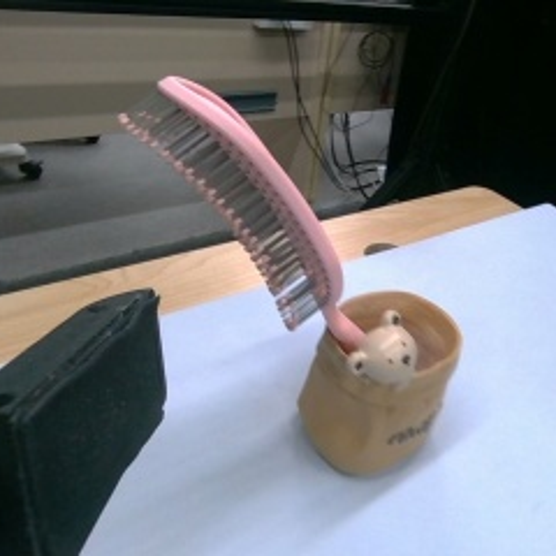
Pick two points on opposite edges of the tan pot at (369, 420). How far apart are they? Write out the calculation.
Real size ≈ 7.5 cm
Edges: (312, 359), (441, 406)
Size in the image = √((441 - 312)² + (406 - 359)²) = 137 px
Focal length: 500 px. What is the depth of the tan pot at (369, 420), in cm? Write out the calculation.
Depth = focal length · real size / size in the image = 500 · 7.5 / 137 = 27.4 cm
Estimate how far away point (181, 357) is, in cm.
33.7
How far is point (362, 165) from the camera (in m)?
2.00
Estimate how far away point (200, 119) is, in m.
0.17
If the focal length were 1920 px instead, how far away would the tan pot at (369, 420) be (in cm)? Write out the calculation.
Depth = focal length · real size / size in the image = 1920 · 7.5 / 137 = 105.1 cm
